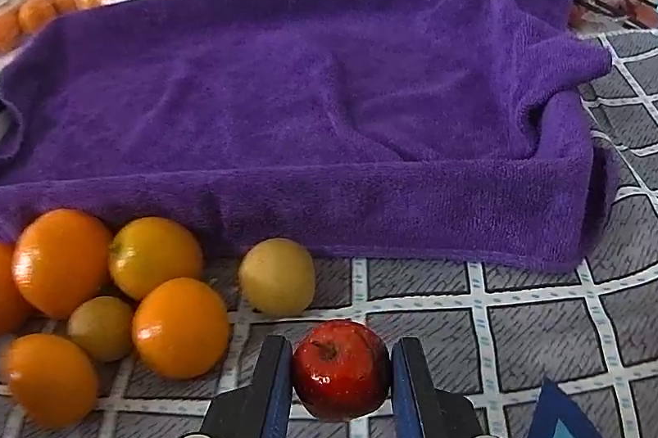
**To grasp the yellowish fruit at <274, 274>, what opening width is needed in inches?**
1.0 inches

**Could you check which is nearer to the camera, the purple towel at <361, 111> or the yellowish fruit at <274, 274>?
A. the yellowish fruit
B. the purple towel**
A

